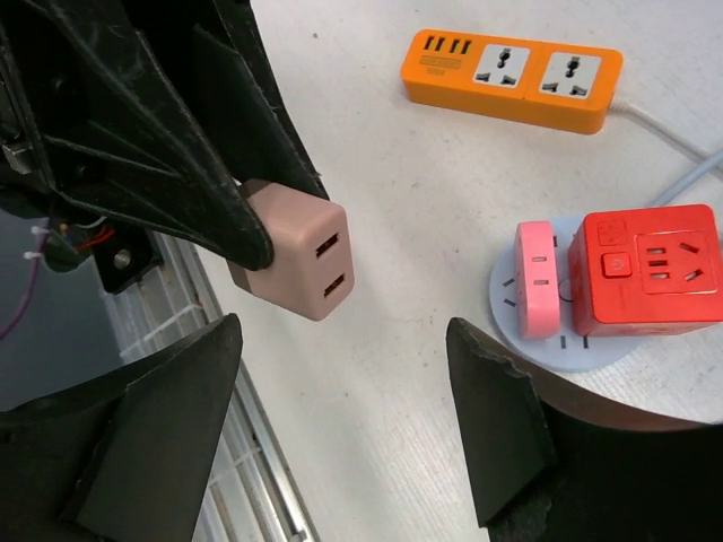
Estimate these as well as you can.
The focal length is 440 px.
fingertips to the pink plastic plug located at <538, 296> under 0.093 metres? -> nope
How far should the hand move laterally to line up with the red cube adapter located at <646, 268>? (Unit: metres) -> 0.147 metres to the right
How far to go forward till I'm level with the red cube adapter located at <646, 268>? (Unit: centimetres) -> roughly 6.0 centimetres
